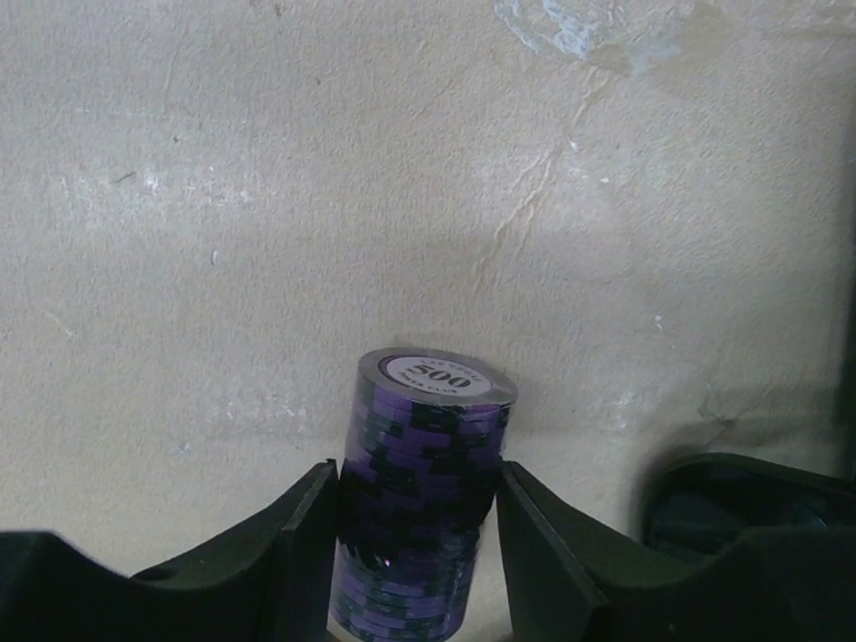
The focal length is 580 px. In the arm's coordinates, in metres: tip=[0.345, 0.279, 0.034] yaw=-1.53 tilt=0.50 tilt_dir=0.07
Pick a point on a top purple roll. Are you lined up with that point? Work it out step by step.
Top purple roll: pixel (415, 375)
Where the gripper would land: (418, 471)
Gap right in the image ~ -0.001 m
Gap up in the image ~ 0.026 m
Image right, in the arm's axes = (cos(yaw), sin(yaw)) = (cos(-1.53), sin(-1.53)) = (0.041, -0.999)
Image up, in the arm's axes = (-sin(yaw), cos(yaw)) = (0.999, 0.041)
Move = gap right * image right + gap up * image up = -0.001 * (0.041, -0.999) + 0.026 * (0.999, 0.041) = (0.026, 0.002) m
Target = tip + move = (0.345, 0.279) + (0.026, 0.002) = (0.371, 0.281) m
Length of the move = sqrt(0.026**2 + 0.002**2) = 0.026 m
Lined up (within 0.02 m)? 0.026 >= 0.02, so no
